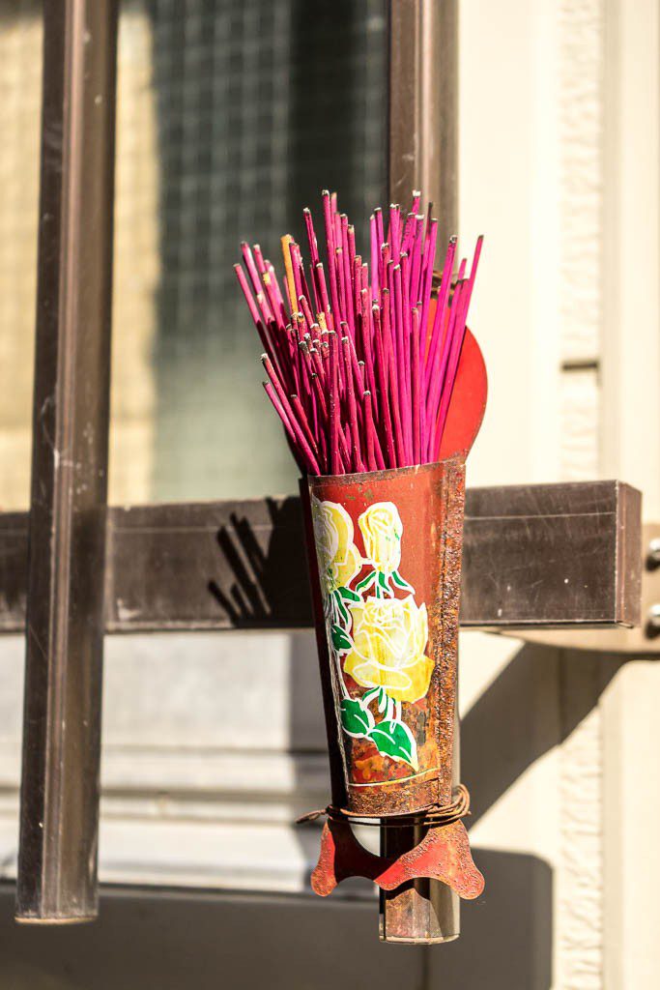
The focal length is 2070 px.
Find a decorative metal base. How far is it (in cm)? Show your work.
Pixel: (403, 868)
Opposite edges: (320, 858), (474, 864)
Apparent span = sqrt((474 - 320)^2 + (864 - 858)^2) = 154 px
Physical span ≈ 6.0 cm
Depth = focal length * physical span / apparent span = 2070 * 6.0 / 154 = 80.6 cm
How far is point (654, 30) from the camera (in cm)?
105.5
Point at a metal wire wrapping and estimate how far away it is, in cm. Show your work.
Pixel: (401, 820)
Opposite edges: (296, 822), (468, 810)
Apparent span = sqrt((468 - 296)^2 + (822 - 810)^2) = 172 px
Physical span ≈ 6.7 cm
Depth = focal length * physical span / apparent span = 2070 * 6.7 / 172 = 80.6 cm
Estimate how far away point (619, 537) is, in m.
0.852
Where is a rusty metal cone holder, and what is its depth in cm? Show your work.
Pixel: (392, 686)
Opposite edges: (380, 472), (408, 940)
Apparent span = sqrt((408 - 380)^2 + (940 - 472)^2) = 469 px
Physical span ≈ 17.8 cm
Depth = focal length * physical span / apparent span = 2070 * 17.8 / 469 = 78.6 cm
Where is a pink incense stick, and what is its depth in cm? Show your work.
Pixel: (360, 338)
Opposite edges: (334, 194), (360, 469)
Apparent span = sqrt((360 - 334)^2 + (469 - 194)^2) = 276 px
Physical span ≈ 10.8 cm
Depth = focal length * physical span / apparent span = 2070 * 10.8 / 276 = 81.0 cm
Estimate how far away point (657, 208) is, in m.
1.045
